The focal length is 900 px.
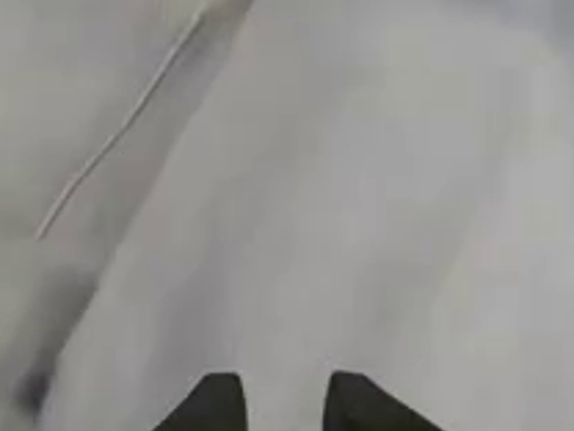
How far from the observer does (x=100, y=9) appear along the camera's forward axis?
11.98 inches

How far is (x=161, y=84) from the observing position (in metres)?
0.283

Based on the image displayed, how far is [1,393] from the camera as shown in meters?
0.166

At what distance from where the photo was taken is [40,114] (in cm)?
26.8

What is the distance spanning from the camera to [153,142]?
263mm

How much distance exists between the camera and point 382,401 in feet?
0.318
